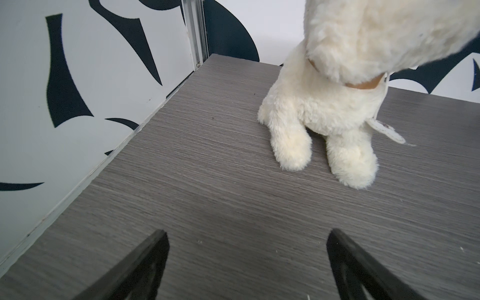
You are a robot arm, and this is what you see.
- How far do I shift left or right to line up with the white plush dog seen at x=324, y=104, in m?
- Looks like 0.076 m to the right.
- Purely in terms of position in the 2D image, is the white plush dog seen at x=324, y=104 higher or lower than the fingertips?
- The white plush dog seen at x=324, y=104 is higher in the 2D image.
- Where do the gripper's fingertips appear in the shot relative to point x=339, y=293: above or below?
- In the shot, the gripper's fingertips are above point x=339, y=293.
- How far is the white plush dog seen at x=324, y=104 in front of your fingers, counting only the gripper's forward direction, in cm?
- Around 9.7 cm to go.
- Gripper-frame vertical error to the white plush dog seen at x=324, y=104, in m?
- It's 0.048 m up in the gripper's frame.
